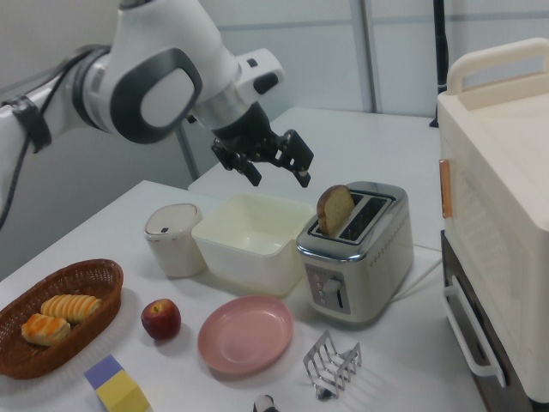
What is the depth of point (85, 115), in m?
0.614
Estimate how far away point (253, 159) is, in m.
0.764
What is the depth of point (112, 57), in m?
0.567
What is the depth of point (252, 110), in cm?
68.2
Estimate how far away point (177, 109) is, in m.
0.580
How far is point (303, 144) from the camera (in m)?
0.725
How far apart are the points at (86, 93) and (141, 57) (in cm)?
8.5
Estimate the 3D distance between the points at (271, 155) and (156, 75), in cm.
22.9
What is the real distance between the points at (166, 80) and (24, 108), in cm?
17.1
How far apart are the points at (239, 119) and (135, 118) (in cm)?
16.3
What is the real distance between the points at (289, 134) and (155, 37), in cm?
22.7
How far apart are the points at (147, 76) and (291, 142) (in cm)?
22.6
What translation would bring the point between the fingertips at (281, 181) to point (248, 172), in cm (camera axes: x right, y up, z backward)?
-5.2, 1.3, 0.0
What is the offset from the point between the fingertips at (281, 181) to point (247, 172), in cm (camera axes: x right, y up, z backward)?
-5.3, 1.3, 0.2
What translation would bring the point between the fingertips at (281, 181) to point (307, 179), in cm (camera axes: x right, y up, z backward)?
3.7, 0.0, 4.5
